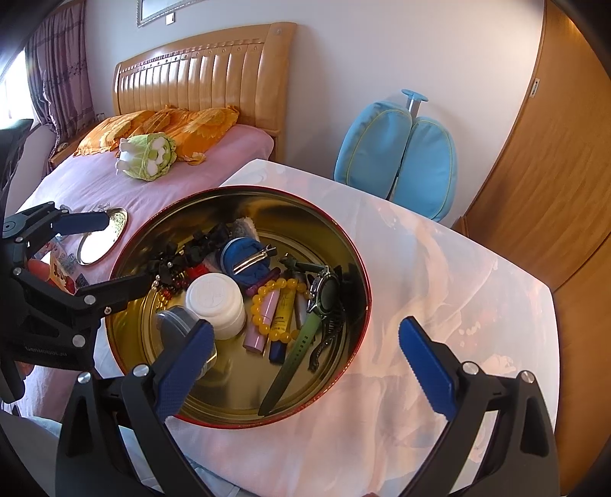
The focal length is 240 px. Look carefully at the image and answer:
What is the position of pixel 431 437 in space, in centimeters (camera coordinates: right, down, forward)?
(14.3, 21.2, 18.1)

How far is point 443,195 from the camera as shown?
2.221 ft

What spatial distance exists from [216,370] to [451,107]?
1168mm

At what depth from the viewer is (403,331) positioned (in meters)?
0.109

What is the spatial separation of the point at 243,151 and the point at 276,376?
3.056 feet

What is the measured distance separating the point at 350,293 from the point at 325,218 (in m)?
0.087

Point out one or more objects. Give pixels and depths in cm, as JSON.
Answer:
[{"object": "green-strapped watch", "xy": [320, 302], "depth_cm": 22.3}]

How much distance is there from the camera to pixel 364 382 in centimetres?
22.7

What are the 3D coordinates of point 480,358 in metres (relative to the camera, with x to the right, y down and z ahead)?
(0.247, 0.148, 0.244)

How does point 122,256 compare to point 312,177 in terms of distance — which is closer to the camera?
point 122,256

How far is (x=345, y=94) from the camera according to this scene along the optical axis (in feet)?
2.941

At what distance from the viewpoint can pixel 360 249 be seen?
345 mm

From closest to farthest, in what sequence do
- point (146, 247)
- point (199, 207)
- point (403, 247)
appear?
1. point (146, 247)
2. point (199, 207)
3. point (403, 247)

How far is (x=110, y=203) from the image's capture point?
0.685 m

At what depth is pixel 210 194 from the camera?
27.4 centimetres

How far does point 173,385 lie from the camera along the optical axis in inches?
2.67

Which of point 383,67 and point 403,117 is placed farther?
point 383,67
